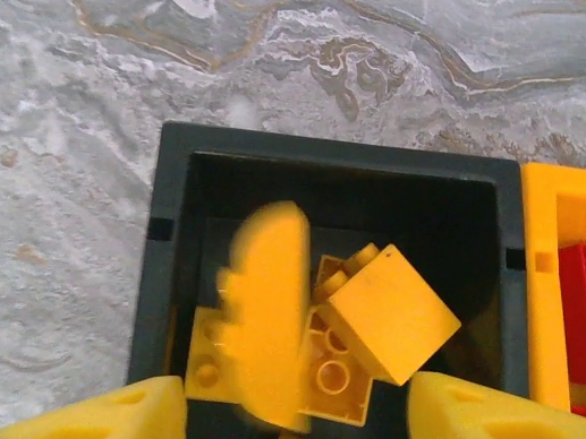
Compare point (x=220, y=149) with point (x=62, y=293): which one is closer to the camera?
point (x=220, y=149)
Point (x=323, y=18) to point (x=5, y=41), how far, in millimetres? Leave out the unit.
164
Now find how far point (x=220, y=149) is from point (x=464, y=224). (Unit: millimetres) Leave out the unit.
95
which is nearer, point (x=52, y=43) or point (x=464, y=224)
point (x=464, y=224)
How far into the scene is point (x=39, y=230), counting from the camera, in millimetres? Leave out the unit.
200
